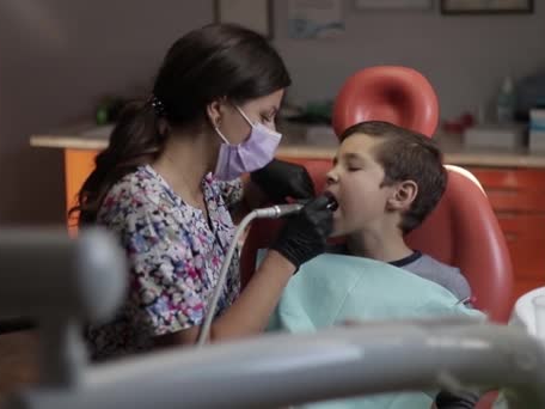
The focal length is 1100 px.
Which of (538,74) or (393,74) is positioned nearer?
(393,74)

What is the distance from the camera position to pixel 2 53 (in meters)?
4.79

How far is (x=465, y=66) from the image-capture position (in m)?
4.31

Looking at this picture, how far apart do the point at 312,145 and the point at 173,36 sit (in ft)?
3.23

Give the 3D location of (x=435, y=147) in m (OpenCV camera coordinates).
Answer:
(0.32, -0.11, 2.14)

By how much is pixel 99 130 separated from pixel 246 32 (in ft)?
8.19

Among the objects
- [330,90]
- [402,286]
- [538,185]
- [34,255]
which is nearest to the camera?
[34,255]

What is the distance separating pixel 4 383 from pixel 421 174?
7.26 feet

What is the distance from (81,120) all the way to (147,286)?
3.06 metres

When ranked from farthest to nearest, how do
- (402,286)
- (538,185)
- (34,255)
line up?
(538,185) → (402,286) → (34,255)

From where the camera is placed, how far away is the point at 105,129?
14.3 feet

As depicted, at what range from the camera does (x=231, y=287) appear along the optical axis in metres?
2.05

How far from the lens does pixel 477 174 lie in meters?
3.75

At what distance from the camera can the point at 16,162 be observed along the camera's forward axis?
488 cm

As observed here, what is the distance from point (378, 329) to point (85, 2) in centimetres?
429

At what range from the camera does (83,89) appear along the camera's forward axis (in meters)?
4.74

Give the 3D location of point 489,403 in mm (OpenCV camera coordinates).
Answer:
(416, 381, 2124)

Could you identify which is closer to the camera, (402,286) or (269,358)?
(269,358)

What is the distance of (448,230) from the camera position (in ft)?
7.13

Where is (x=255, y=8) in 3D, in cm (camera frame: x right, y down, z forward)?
(-7, -80, 450)

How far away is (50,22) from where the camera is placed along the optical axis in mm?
4743

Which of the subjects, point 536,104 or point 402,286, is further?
point 536,104

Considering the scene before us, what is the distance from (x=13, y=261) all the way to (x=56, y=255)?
0.02 meters
